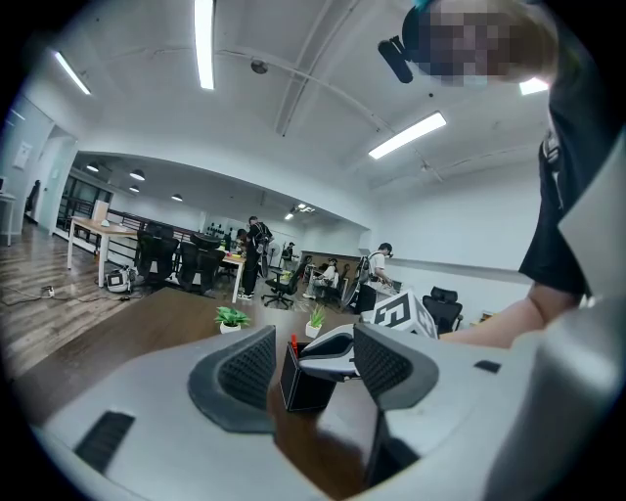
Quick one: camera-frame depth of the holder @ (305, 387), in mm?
213 millimetres from the camera.
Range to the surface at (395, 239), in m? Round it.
About 3.03 metres from the camera.
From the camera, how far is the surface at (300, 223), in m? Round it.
Around 5.16 metres.
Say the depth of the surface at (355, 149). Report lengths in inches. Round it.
Close to 104 inches.
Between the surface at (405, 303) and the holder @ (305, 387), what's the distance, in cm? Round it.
About 23 centimetres, straight-line.
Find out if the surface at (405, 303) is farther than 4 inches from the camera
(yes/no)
yes
